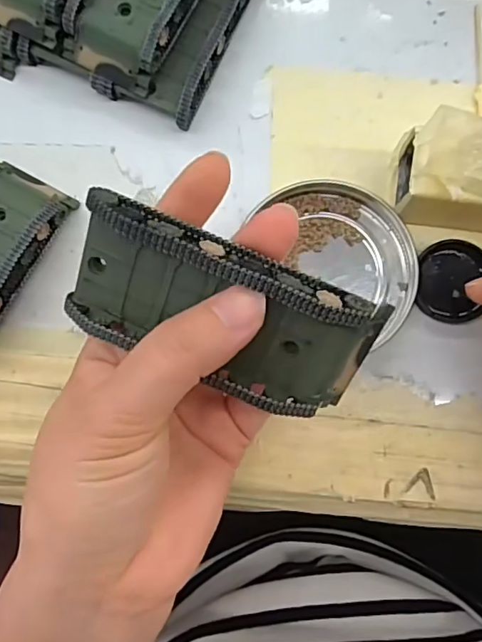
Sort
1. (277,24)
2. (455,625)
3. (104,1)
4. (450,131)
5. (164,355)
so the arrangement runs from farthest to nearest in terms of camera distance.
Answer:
(455,625) → (277,24) → (104,1) → (450,131) → (164,355)

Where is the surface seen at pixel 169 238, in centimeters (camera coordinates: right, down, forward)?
(-2.1, -2.4, 15.3)

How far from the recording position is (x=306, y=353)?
165mm

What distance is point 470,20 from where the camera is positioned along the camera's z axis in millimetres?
260

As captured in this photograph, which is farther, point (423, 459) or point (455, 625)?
point (455, 625)

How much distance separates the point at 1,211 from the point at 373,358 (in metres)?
0.176

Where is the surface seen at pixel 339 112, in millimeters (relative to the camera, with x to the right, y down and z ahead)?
(46, -98, 253)

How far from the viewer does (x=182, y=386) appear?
151mm

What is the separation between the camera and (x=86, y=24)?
0.234 meters

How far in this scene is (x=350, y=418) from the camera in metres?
0.230

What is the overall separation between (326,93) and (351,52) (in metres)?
0.025

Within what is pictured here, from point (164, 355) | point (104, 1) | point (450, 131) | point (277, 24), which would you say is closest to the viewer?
point (164, 355)

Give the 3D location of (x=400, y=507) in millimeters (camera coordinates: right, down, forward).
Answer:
(68, 79, 224)

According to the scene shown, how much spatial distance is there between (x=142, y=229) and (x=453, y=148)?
135 millimetres

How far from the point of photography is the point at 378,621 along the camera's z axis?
29.4 cm

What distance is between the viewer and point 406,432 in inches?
9.05

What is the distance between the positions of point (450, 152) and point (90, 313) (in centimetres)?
15.2

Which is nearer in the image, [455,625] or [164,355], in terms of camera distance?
[164,355]

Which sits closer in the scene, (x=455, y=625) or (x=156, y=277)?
(x=156, y=277)

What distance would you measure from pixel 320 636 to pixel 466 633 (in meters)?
0.078

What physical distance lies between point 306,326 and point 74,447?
0.077 metres

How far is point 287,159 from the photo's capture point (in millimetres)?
250

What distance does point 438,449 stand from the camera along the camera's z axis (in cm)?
22.8
